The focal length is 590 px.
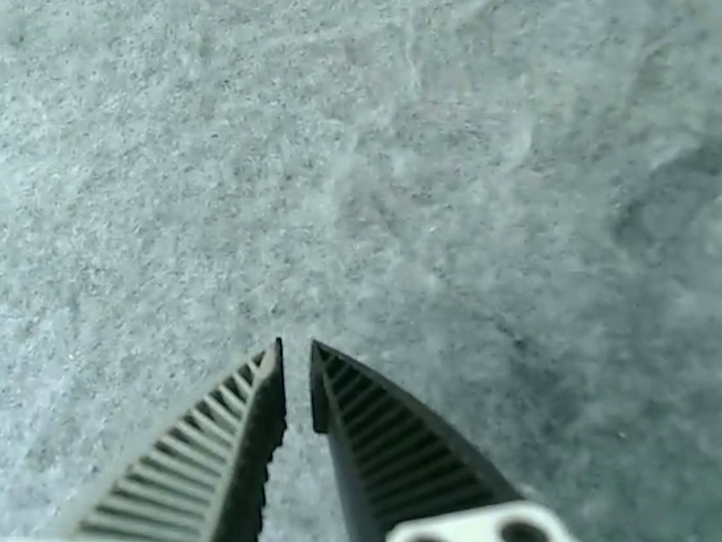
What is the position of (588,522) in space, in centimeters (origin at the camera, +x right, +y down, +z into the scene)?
(4.8, 5.4, 12.9)

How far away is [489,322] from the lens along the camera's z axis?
14.7 centimetres

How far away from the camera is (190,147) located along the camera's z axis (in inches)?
7.46

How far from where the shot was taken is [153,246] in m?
0.182

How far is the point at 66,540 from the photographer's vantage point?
0.245 feet

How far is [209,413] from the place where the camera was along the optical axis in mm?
104

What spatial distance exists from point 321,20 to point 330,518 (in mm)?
148

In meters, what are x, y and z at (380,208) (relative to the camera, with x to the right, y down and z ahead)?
(0.005, -0.017, 0.165)

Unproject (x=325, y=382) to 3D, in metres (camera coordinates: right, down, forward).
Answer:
(-0.007, 0.022, 0.115)

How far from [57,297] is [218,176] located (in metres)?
0.064

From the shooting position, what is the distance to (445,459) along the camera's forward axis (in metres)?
0.090

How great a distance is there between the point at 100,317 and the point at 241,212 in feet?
0.177

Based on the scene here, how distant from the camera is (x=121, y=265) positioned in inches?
7.20

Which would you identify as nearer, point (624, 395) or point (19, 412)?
point (624, 395)

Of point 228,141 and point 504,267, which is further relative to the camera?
point 228,141

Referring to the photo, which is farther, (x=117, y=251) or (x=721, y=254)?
(x=117, y=251)

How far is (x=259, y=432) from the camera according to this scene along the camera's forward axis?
10.4cm

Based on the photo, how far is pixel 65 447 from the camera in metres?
0.169

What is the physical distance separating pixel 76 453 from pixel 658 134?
17.7 cm

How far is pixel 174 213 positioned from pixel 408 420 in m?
0.115

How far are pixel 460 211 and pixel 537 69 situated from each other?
46 mm
